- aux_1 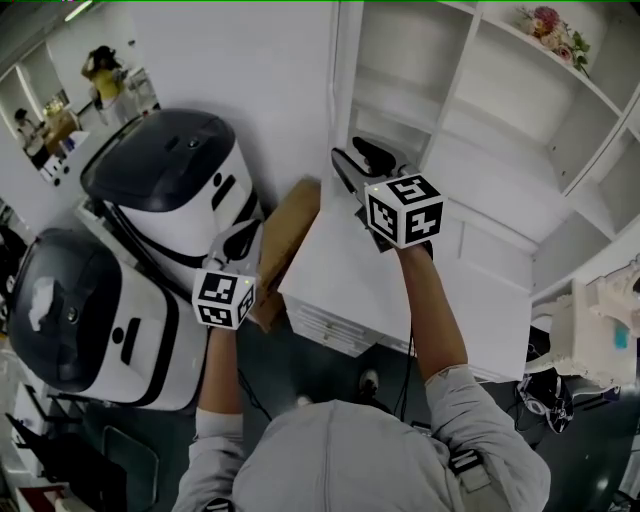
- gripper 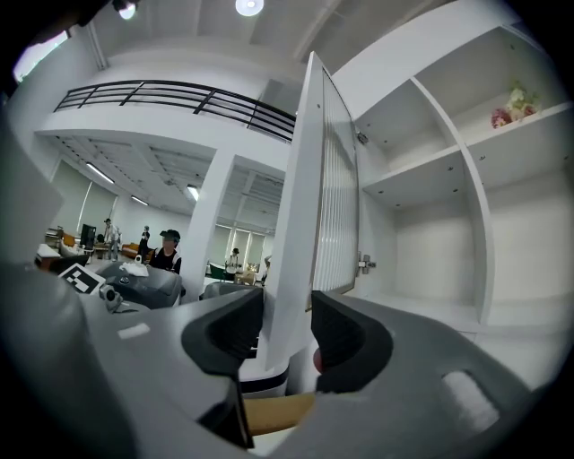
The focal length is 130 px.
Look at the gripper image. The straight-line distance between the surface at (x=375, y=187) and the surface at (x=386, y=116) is 33 cm.
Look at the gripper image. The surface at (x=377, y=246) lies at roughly 35 cm from the camera.
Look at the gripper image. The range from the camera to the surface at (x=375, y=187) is 33 cm.
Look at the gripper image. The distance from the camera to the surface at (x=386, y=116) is 36 cm.
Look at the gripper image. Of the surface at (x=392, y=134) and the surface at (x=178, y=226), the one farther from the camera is the surface at (x=178, y=226).
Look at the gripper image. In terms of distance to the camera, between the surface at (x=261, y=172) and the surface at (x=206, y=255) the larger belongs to the surface at (x=261, y=172).
